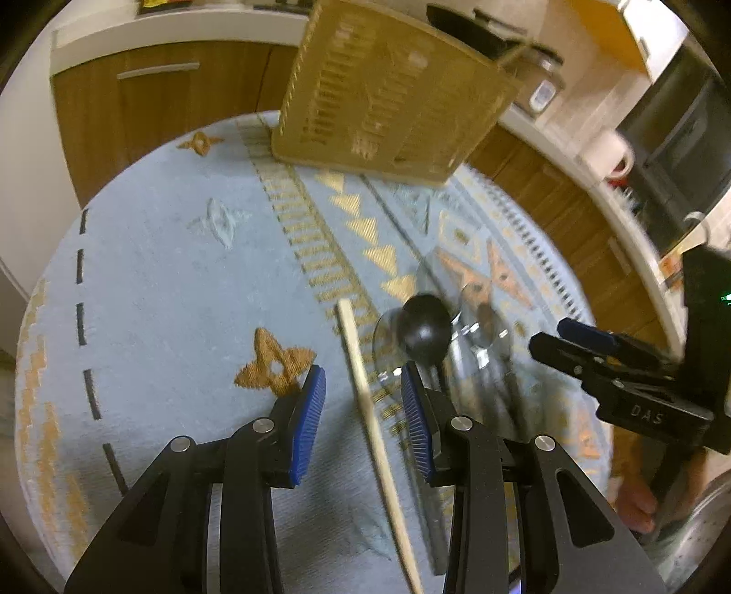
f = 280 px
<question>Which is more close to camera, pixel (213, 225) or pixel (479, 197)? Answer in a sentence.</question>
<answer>It looks like pixel (213, 225) is nearer.</answer>
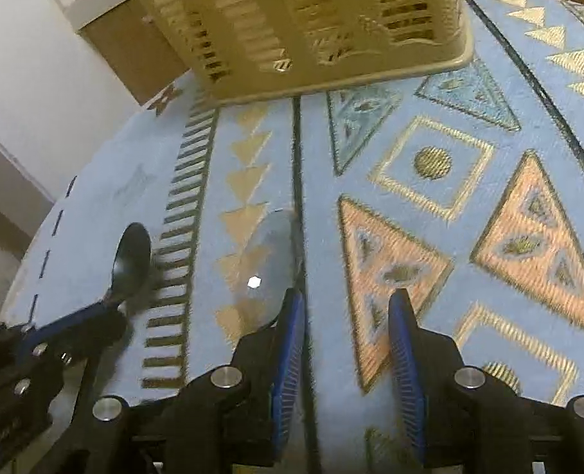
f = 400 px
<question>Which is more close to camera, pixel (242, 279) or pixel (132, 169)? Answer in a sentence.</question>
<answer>It looks like pixel (242, 279) is nearer.</answer>
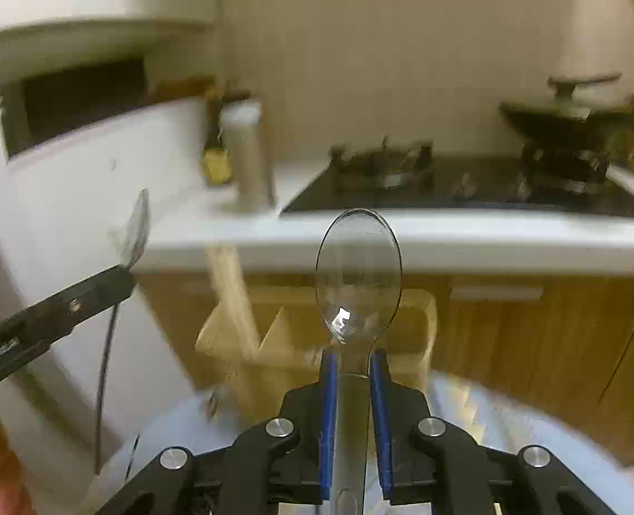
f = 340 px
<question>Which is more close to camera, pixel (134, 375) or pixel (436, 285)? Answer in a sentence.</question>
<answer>It looks like pixel (436, 285) is nearer.</answer>
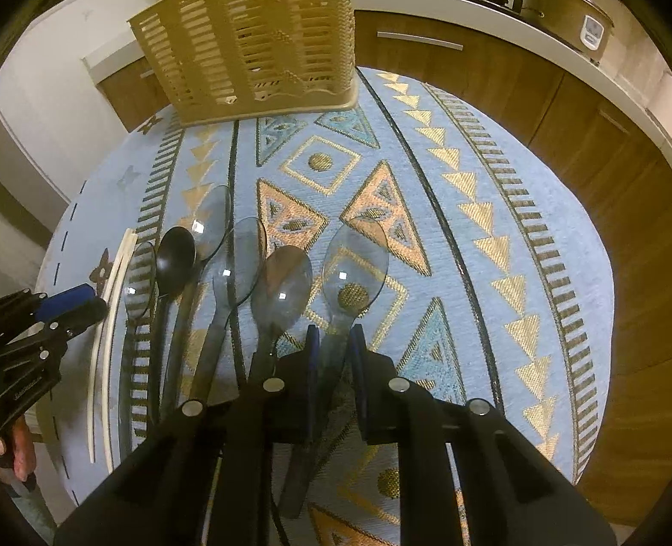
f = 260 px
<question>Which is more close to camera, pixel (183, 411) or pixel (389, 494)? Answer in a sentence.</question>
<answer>It looks like pixel (183, 411) is nearer.</answer>
